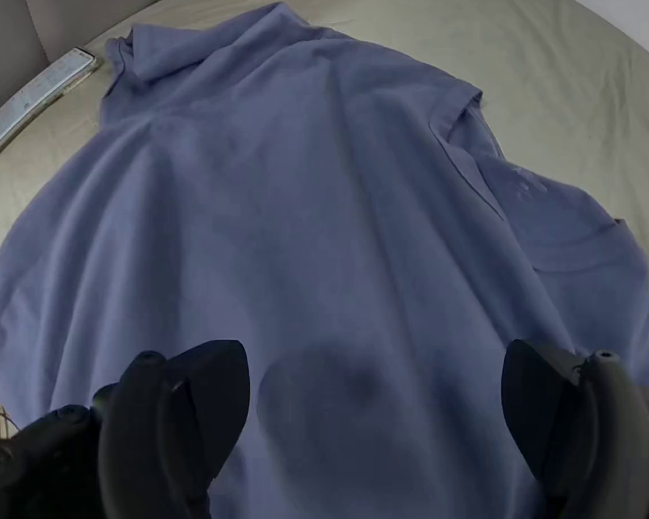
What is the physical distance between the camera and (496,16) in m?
0.317

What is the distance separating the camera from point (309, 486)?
0.121m

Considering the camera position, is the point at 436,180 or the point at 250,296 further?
the point at 436,180

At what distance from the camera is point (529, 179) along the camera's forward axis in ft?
0.589

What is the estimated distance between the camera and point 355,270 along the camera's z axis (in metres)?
0.162

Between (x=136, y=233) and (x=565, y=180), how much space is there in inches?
11.43

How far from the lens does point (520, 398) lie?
0.286 ft

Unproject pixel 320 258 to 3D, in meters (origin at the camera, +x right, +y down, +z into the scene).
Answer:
(-0.002, -0.001, 0.164)

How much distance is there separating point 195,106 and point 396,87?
0.152 metres

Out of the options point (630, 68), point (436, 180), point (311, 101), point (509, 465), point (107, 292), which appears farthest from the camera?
point (630, 68)

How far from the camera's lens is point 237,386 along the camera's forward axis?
10.7cm

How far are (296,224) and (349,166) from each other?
51 mm

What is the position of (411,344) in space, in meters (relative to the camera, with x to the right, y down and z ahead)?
(0.040, 0.041, 0.148)

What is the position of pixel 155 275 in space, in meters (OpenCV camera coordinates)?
(-0.084, 0.010, 0.148)

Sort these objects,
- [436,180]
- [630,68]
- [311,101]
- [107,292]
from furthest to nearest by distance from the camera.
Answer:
1. [630,68]
2. [311,101]
3. [436,180]
4. [107,292]

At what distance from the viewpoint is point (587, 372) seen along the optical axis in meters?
0.060

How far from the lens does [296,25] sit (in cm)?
22.1

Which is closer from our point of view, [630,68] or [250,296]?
[250,296]

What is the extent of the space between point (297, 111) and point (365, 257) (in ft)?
0.376

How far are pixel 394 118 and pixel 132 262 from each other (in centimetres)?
18.7

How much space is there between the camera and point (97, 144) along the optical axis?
168 millimetres

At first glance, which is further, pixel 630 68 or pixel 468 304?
pixel 630 68

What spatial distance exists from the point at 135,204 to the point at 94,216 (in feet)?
0.091
